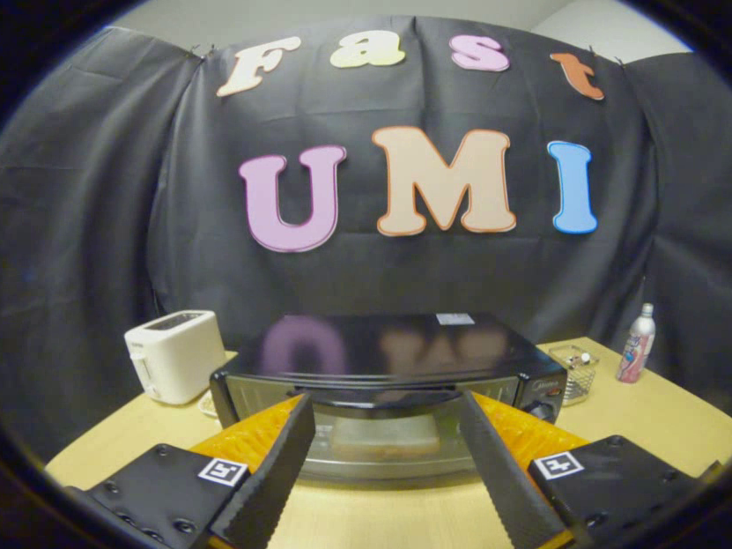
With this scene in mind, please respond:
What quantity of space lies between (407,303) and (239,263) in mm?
477

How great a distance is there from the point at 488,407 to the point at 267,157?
2.637 feet

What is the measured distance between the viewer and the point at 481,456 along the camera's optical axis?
9.1 centimetres

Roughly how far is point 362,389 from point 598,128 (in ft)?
3.50

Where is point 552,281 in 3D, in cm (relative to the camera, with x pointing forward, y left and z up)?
(68.7, -52.0, -1.7)

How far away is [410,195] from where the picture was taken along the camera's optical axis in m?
0.69

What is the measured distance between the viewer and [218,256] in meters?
0.75

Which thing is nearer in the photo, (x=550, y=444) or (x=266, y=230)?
(x=550, y=444)

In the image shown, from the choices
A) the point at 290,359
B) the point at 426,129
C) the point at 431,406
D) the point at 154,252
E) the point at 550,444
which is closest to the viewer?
the point at 550,444

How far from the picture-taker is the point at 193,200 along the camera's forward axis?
2.416 feet

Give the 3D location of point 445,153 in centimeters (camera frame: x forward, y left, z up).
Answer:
(65.7, -19.5, 35.6)

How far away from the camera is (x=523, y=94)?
0.60 meters

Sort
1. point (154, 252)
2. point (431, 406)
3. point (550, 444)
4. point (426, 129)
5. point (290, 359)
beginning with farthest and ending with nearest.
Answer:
point (154, 252)
point (426, 129)
point (290, 359)
point (431, 406)
point (550, 444)

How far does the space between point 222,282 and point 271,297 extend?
16.5 cm

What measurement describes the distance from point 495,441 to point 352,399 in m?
0.13

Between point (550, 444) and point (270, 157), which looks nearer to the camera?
point (550, 444)

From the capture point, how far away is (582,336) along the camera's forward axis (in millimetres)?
700

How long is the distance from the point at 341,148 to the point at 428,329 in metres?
0.57

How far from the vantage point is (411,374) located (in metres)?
0.23

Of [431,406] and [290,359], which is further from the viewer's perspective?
[290,359]

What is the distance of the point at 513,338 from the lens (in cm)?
29.5

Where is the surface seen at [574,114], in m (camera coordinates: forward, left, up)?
(0.584, -0.635, 0.595)

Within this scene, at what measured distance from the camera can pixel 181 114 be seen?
0.69 metres
